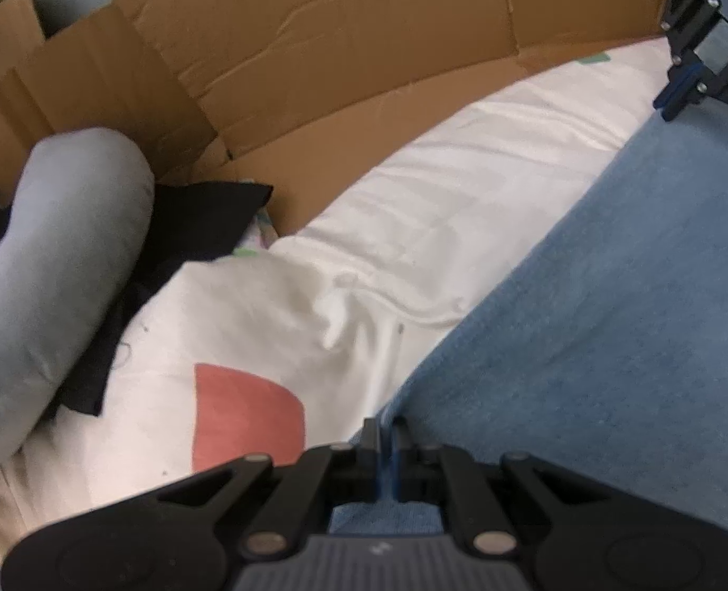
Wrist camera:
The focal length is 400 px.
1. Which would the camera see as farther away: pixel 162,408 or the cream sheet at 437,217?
cream sheet at 437,217
